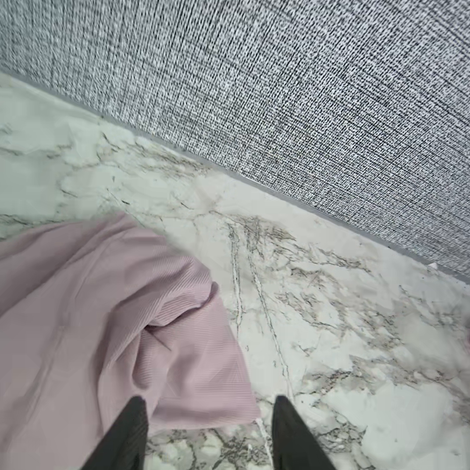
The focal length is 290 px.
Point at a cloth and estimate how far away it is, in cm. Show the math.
Pixel: (82, 318)
Opposite edges: (0, 243), (71, 466)
Apparent size = √((71 − 0)² + (466 − 243)²) = 234 px
Real size ≈ 16.6 cm
Distance = focal length × real size ÷ apparent size = 290 × 16.6 ÷ 234 = 20.6 cm
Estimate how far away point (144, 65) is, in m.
0.362
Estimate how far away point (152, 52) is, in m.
0.351
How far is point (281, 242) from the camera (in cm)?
40.3
